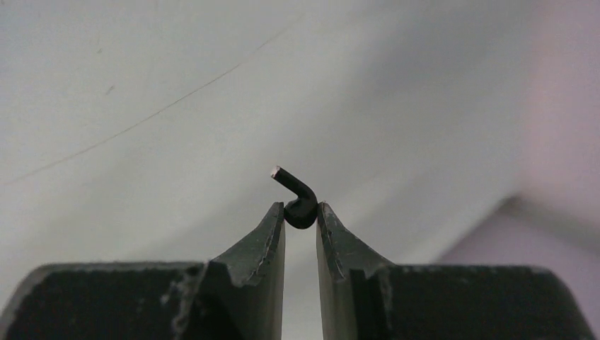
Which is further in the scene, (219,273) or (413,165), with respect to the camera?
(413,165)

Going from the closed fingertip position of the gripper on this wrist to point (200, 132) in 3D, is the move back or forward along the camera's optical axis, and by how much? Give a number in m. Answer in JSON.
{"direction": "forward", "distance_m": 0.108}

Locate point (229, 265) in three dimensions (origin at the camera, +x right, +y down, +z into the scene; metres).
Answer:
(-0.017, 0.022, 0.071)

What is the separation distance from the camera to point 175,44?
0.226 metres

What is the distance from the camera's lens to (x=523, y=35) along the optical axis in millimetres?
423

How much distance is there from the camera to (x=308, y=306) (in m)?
0.407

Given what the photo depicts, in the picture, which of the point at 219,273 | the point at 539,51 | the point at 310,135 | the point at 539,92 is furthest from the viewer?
the point at 539,92

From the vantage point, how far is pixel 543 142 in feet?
1.736

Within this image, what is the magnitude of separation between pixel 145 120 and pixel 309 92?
14.6 centimetres

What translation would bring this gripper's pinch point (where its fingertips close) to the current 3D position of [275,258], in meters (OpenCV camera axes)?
(-0.007, 0.006, -0.069)

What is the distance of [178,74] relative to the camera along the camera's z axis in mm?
234

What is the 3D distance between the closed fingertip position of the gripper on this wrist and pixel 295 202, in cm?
1.1

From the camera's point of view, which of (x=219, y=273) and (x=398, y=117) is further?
(x=398, y=117)

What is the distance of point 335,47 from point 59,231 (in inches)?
11.00

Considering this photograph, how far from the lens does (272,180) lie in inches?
12.17

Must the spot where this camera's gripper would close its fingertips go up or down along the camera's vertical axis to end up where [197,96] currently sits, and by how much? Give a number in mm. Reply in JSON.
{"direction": "up", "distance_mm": 78}

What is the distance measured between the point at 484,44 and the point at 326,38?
9.56 inches

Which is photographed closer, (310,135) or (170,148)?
(170,148)

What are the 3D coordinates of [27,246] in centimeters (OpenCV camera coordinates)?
(-20.7, 5.6, 22.7)

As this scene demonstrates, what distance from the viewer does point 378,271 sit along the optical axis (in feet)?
0.127

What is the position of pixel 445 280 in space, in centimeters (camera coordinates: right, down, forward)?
(1.6, 1.2, 3.4)

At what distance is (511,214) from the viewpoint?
0.624 meters

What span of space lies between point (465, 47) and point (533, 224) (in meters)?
0.421

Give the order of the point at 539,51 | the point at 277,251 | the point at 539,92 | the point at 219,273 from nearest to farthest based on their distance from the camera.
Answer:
1. the point at 219,273
2. the point at 277,251
3. the point at 539,51
4. the point at 539,92

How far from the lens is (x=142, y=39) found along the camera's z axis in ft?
0.703

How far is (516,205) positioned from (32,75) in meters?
0.769

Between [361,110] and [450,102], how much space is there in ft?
0.489
